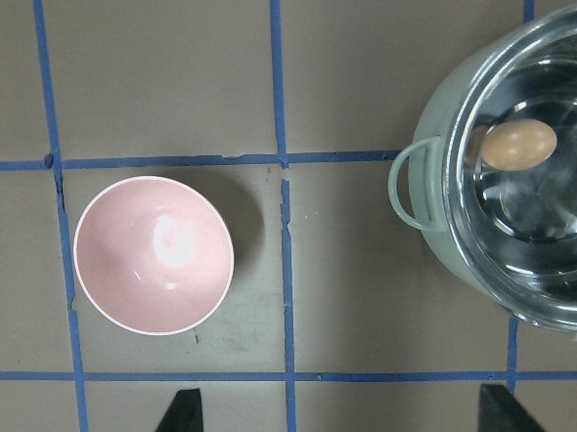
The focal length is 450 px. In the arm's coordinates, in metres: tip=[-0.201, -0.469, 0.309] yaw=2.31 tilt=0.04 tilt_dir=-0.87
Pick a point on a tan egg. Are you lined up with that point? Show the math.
Tan egg: at (517, 146)
Going straight down, the gripper lands at: (328, 256)
Error right in the image ≈ 0.157 m
Error up in the image ≈ 0.103 m
Image right, in the arm's axes = (cos(yaw), sin(yaw)) = (cos(2.31), sin(2.31)) = (-0.674, 0.739)
Image up, in the arm's axes = (-sin(yaw), cos(yaw)) = (-0.739, -0.674)
Move = error right × image right + error up × image up = 0.157 × (-0.674, 0.739) + 0.103 × (-0.739, -0.674) = (-0.182, 0.047) m
New position = tip + move = (-0.201, -0.469) + (-0.182, 0.047) = (-0.383, -0.422) m
Length of the move = √((-0.182)² + 0.047²) = 0.188 m
Lined up (within 0.02 m)? 0.188 ≥ 0.02, so no
